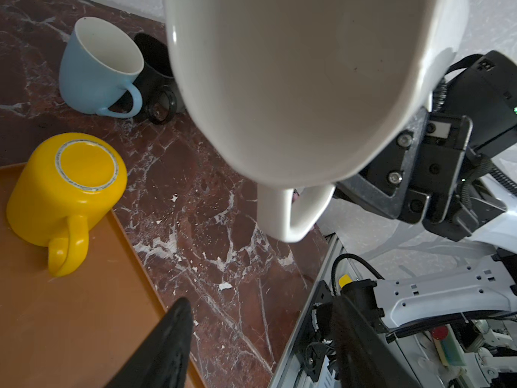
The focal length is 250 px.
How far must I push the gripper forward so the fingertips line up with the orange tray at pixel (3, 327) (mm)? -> around 80mm
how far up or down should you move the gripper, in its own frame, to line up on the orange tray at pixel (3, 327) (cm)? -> 13cm down
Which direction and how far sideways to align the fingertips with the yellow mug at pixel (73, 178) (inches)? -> 7in left
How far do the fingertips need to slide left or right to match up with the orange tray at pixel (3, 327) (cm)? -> 22cm left
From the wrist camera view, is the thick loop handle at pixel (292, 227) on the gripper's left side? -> no
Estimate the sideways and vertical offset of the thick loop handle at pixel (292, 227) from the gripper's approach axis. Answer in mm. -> 13mm right and 22mm up
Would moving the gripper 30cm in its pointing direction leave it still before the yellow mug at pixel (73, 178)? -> no
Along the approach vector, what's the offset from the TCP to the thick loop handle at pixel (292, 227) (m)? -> around 0.02m
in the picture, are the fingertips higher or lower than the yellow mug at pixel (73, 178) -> lower
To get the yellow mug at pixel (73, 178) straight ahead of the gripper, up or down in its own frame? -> down
